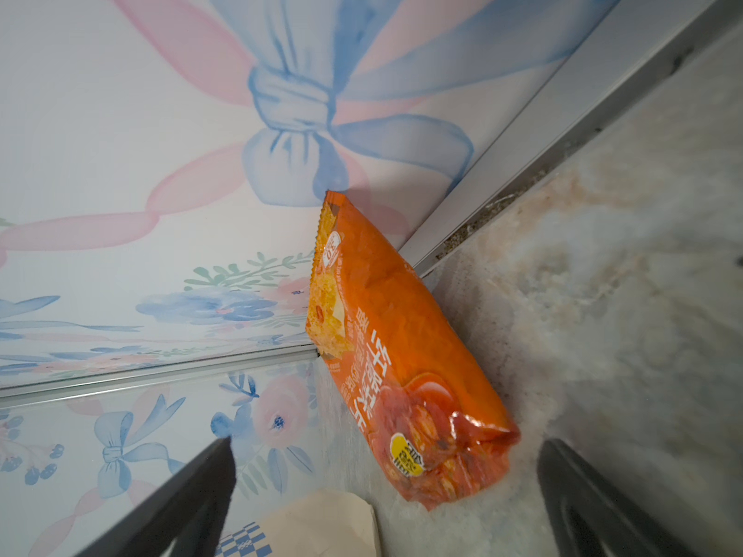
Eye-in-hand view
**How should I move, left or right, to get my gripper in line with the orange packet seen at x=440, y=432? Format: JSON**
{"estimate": "right"}

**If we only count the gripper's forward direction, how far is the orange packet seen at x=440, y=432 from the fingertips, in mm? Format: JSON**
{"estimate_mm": 14}

